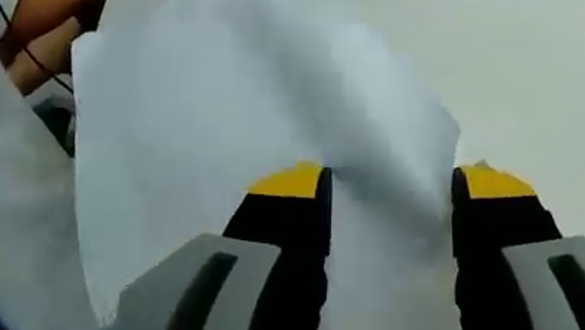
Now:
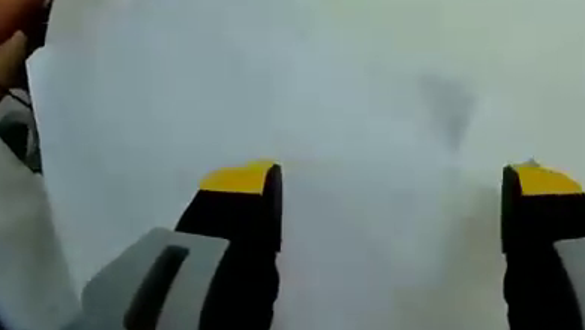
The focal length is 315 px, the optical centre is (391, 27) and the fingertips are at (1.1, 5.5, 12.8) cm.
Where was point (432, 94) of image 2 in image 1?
[498, 115]
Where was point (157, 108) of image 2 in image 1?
[208, 113]
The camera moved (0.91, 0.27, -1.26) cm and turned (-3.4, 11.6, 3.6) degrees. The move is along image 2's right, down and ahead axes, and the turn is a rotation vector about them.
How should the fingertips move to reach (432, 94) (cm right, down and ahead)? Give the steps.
In image 1: (498, 115)
Lens distortion: too large to triangulate
Estimated depth ≈ 16.3 cm
Right of the camera = (x - centre x) * depth / focal length = (432 - 391) * 16.3 / 315 = 2.1 cm
Down from the camera = (y - centre y) * depth / focal length = (94 - 27) * 16.3 / 315 = 3.5 cm
Offset = (right, down, depth) - fingertips = (2.1, 3.5, 16.3) - (1.1, 5.5, 12.8) = (1.0, -2.0, 3.5) cm
Between the fingers? no
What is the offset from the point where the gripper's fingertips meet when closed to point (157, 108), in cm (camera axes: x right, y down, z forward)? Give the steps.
In image 1: (208, 113)
Lens distortion: too large to triangulate
Estimated depth ≈ 13.5 cm
Right of the camera ≈ -13.0 cm
Down from the camera ≈ 4.5 cm
Offset = (right, down, depth) - fingertips = (-13.0, 4.5, 13.5) - (1.1, 5.5, 12.8) = (-14.1, -1.0, 0.7) cm
Between the fingers? no
